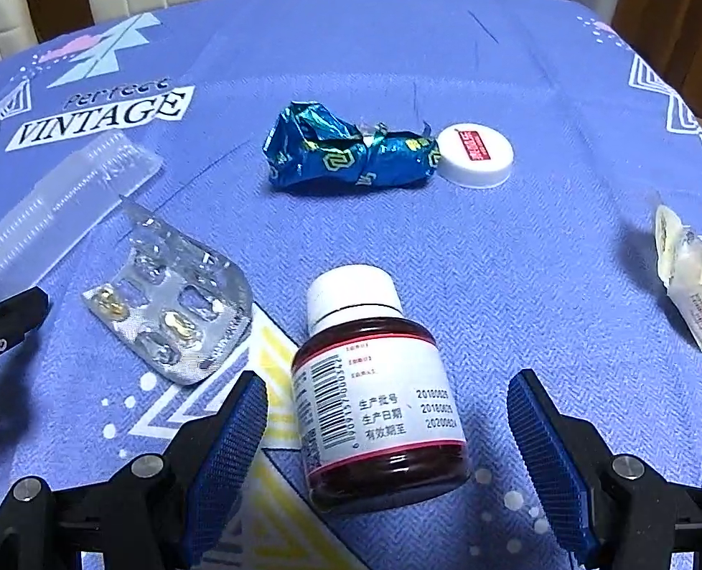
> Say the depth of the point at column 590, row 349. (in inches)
5.9
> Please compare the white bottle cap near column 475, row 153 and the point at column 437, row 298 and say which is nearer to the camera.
point at column 437, row 298
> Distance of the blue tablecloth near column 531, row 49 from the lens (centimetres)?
28.7
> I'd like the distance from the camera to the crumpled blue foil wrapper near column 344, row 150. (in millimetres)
178
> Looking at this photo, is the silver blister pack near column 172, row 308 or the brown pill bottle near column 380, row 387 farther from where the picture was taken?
silver blister pack
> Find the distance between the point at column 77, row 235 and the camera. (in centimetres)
19.2
